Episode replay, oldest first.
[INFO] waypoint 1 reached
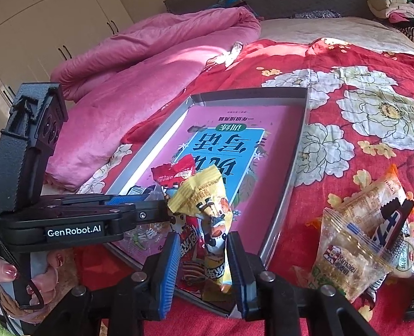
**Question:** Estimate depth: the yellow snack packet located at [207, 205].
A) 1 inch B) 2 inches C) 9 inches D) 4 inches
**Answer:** D

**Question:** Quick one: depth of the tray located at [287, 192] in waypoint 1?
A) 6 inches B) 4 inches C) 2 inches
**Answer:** A

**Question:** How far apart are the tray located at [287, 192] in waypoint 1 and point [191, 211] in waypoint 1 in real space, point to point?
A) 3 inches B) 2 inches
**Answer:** A

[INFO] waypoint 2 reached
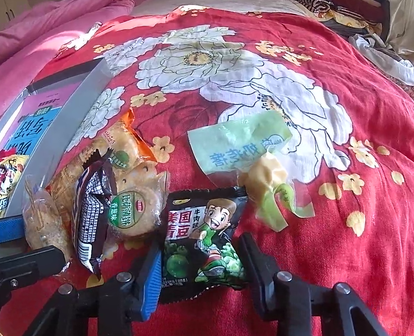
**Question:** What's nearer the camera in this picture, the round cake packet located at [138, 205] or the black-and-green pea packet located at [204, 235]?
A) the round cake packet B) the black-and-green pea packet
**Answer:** B

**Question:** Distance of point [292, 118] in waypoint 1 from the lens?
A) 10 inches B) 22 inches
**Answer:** A

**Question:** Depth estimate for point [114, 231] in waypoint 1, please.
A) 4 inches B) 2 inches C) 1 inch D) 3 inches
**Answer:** A

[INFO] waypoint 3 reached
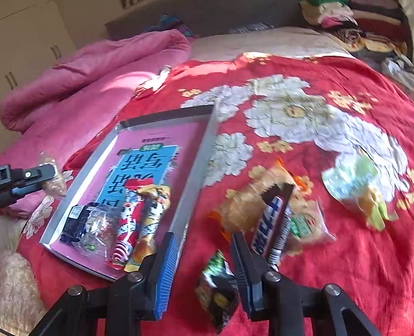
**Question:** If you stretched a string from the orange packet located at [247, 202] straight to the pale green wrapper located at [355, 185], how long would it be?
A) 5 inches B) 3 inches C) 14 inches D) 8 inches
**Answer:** A

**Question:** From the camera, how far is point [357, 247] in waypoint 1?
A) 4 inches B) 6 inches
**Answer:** A

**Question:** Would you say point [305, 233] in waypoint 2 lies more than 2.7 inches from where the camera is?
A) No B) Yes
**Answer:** B

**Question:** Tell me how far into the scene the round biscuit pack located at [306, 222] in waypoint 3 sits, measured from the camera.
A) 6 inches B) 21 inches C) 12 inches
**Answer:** A

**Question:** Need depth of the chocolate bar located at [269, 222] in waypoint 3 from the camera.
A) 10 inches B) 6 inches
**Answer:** B

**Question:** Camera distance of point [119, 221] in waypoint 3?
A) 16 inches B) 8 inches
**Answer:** B

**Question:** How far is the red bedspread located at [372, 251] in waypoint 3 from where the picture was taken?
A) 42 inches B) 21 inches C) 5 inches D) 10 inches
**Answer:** C

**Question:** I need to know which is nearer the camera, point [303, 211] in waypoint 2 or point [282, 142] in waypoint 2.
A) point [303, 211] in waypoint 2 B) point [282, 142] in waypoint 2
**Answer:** A

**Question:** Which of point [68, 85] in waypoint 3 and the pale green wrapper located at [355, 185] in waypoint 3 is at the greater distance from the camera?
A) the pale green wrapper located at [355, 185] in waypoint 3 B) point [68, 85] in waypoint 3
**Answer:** B

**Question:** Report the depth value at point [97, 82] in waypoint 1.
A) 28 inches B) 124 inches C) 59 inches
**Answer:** A

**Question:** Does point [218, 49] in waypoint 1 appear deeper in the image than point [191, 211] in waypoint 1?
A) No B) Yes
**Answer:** B

